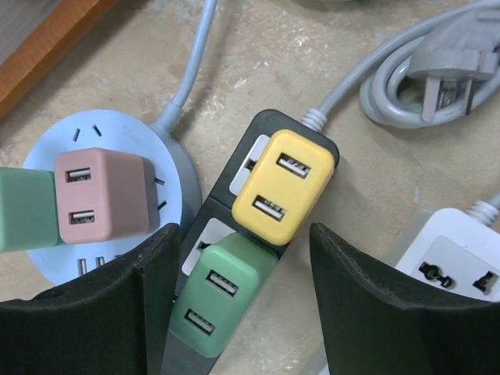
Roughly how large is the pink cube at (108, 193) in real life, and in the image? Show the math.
Physical span ≈ 4.6 cm
Edge pixels: (57, 198), (153, 190)
Span in pixels = √((153 − 57)² + (198 − 190)²) = 96 px
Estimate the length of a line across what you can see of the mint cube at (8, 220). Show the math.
Physical span ≈ 3.9 cm
Edge pixels: (2, 167), (12, 251)
Span in pixels = √((12 − 2)² + (251 − 167)²) = 85 px
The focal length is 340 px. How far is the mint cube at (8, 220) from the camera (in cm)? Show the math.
Depth = focal length × physical span / span in pixels = 340 × 3.9 / 85 = 15.6 cm
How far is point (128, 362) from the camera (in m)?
0.083
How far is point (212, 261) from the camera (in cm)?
12.7
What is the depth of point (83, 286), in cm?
8.1
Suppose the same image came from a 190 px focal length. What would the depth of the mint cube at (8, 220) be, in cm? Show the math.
Depth = focal length × physical span / span in pixels = 190 × 3.9 / 85 = 8.7 cm
